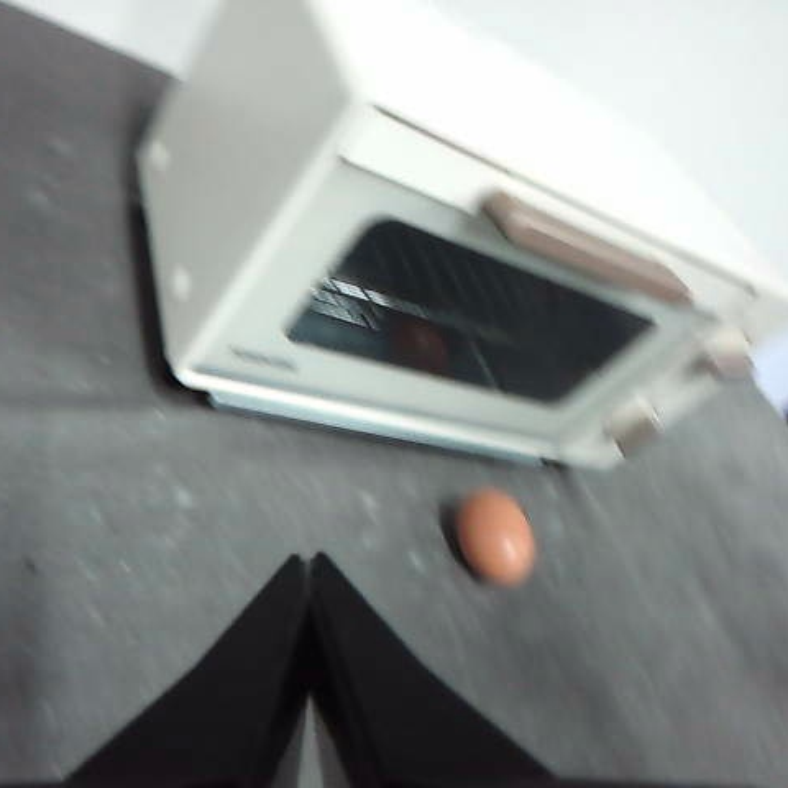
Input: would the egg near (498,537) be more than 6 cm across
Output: No
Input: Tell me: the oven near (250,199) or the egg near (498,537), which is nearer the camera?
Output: The oven
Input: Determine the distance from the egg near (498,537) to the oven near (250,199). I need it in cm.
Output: About 24.5 cm
